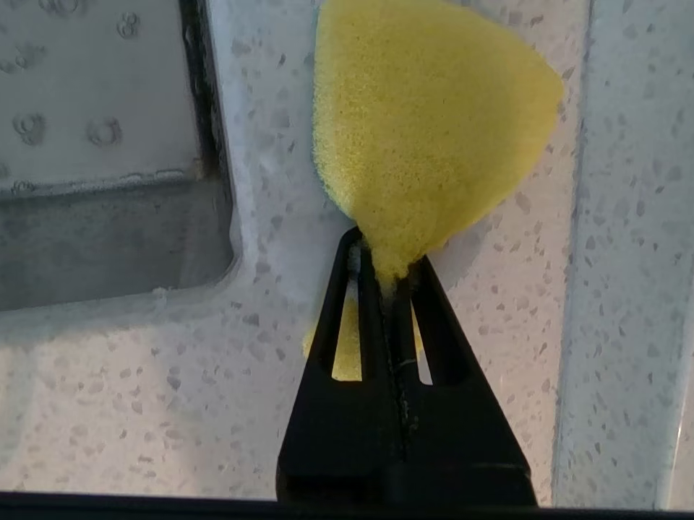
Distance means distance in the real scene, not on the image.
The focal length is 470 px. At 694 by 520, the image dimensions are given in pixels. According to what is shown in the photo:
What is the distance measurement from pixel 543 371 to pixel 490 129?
89 mm

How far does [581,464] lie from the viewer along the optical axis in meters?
0.159

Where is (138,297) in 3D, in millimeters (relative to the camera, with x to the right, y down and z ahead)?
(-62, 11, 135)

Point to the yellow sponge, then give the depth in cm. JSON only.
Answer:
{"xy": [428, 130], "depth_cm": 11.3}

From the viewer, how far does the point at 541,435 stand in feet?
0.549

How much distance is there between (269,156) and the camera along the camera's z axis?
0.411 ft

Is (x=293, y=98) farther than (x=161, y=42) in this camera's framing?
No

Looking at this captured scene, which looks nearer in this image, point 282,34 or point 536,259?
point 282,34

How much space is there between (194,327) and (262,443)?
0.150ft

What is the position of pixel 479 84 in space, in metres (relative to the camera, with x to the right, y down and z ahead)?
(0.032, -0.043, 0.114)

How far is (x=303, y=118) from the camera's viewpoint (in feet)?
0.416

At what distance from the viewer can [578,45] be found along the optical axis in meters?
0.129

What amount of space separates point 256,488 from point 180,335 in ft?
0.198

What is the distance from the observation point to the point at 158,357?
13.4 cm

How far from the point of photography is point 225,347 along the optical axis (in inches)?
5.45

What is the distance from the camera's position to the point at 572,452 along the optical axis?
6.39 inches
